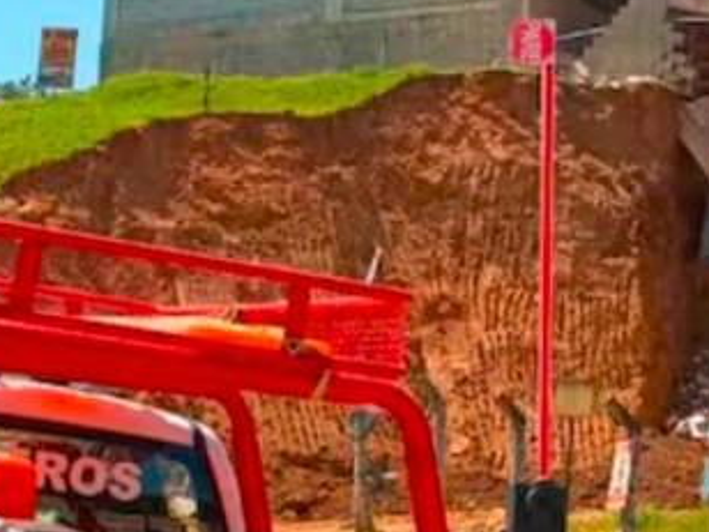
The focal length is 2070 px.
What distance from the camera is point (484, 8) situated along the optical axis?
35.7 m

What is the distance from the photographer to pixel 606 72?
33.2 metres

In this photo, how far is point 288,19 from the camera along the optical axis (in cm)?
3864

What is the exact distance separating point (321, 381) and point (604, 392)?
2517 centimetres

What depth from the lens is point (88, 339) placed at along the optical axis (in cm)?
487

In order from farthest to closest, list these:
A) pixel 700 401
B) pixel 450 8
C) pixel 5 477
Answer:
pixel 450 8 → pixel 700 401 → pixel 5 477

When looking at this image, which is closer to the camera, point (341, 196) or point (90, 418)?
point (90, 418)

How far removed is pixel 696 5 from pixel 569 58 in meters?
2.63

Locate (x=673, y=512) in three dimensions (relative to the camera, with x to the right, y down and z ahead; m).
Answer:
(2.95, 2.29, 19.14)

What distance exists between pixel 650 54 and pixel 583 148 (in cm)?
237

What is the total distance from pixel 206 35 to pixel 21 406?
3343 centimetres

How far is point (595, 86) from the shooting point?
31.9m

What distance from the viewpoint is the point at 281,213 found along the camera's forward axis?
32.1m

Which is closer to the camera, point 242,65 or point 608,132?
point 608,132

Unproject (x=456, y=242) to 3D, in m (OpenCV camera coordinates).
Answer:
(1.57, -0.35, 31.84)

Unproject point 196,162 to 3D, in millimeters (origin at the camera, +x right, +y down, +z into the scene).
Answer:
(-2429, -1611, 32452)

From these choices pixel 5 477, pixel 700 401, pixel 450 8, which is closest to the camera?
pixel 5 477

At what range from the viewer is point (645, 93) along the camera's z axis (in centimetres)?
3177

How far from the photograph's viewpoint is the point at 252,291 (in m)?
28.3

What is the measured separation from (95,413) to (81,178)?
1013 inches

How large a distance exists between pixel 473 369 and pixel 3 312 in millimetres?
25371

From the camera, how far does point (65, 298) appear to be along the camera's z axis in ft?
20.2

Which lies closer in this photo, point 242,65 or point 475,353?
point 475,353
